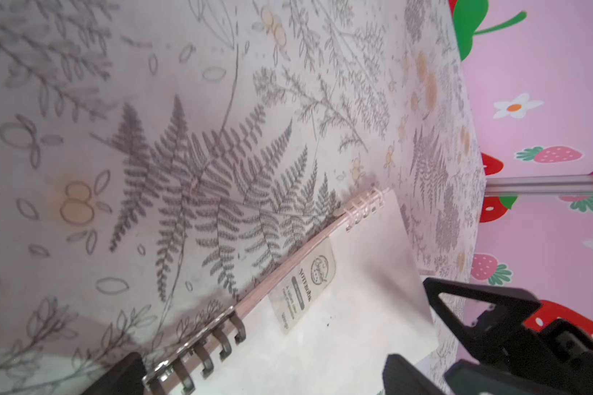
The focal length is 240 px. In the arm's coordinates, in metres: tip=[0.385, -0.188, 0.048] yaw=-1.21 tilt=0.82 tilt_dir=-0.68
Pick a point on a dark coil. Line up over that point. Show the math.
Dark coil: pixel (206, 361)
Where the gripper would land: (226, 330)
Error right in the image ≈ -0.011 m
Error up in the image ≈ -0.011 m
Image right, in the arm's axes = (cos(yaw), sin(yaw)) = (cos(-1.21), sin(-1.21)) = (0.353, -0.936)
Image up, in the arm's axes = (-sin(yaw), cos(yaw)) = (0.936, 0.353)
Move = error right × image right + error up × image up = -0.011 × (0.353, -0.936) + (-0.011) × (0.936, 0.353) = (-0.014, 0.006) m
Target = tip + move = (0.385, -0.188) + (-0.014, 0.006) = (0.371, -0.182) m
Length of the move = √((-0.014)² + 0.006²) = 0.015 m
Already lined up (within 0.02 m)? 0.015 < 0.02, so yes
